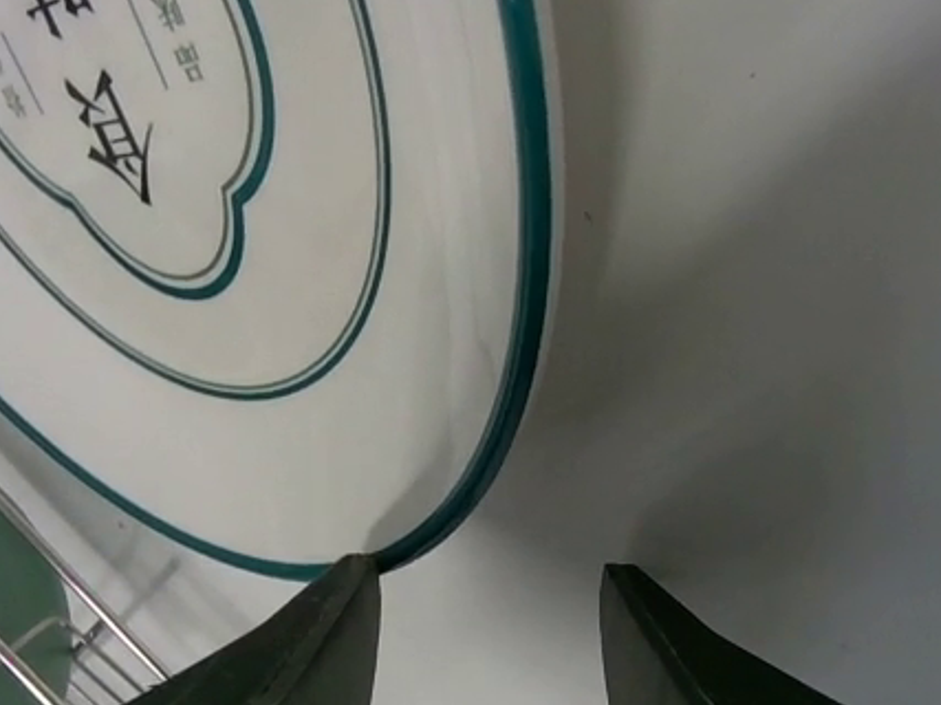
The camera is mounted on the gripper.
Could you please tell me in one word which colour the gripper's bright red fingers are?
Black
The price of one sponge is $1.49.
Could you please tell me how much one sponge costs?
One sponge costs $1.49.
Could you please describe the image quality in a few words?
Slightly blurry and soft
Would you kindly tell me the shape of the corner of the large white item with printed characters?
Its corner is smoothly rounded.
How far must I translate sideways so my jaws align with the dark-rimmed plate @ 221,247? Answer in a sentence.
Centering the tool tip on the dark-rimmed plate @ 221,247 calls for a sideways translation of 4.8 cm to the left.
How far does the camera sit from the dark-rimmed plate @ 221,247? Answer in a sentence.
The camera sees the dark-rimmed plate @ 221,247 at a depth of 15.9 cm.
